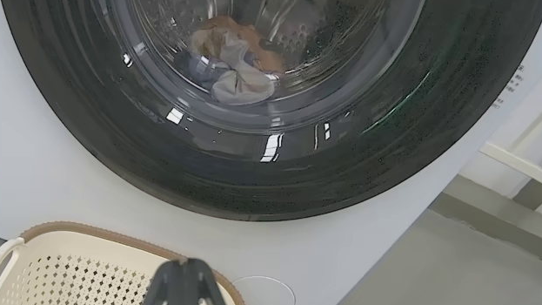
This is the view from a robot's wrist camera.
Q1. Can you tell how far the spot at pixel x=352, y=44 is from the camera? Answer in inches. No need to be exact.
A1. 19 inches

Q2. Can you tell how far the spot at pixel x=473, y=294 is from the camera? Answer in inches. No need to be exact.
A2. 44 inches

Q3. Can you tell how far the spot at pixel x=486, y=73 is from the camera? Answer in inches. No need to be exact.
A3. 16 inches

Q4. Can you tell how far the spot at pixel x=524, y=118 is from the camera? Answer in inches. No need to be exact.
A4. 58 inches

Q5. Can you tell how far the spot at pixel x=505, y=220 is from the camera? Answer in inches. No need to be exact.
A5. 59 inches

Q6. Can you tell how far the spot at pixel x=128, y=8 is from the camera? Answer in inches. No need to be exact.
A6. 17 inches

